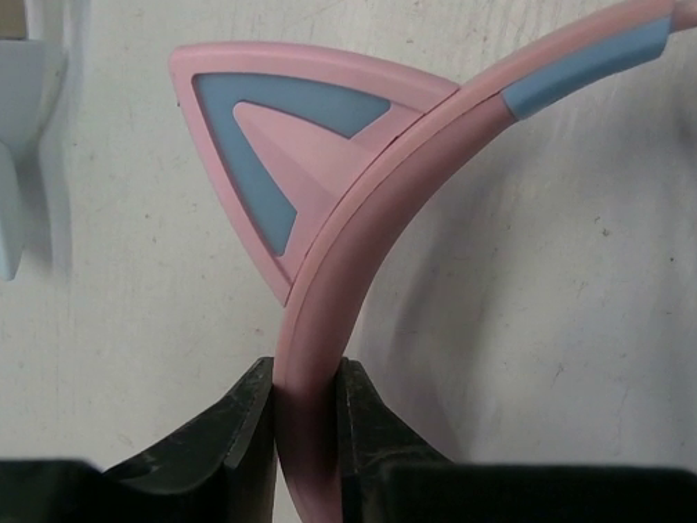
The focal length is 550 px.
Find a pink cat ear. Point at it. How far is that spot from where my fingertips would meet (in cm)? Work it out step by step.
Where the fingertips would meet: at (310, 373), depth: about 14.9 cm
Pink cat ear: at (289, 121), depth: about 10.3 cm
Ahead = object depth - fingertip depth = 10.3 - 14.9 = -4.6 cm
Right of the fingertips: about -0.2 cm
Down from the fingertips: about -5.3 cm
Distance = sqrt(ahead^2 + right^2 + down^2) = sqrt((-4.6)^2 + (-0.2)^2 + (-5.3)^2) = 7.0 cm
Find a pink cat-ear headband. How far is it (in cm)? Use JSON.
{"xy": [327, 147], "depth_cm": 10.3}
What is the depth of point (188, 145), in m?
0.180
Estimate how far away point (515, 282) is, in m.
0.148
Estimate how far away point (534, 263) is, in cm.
14.5
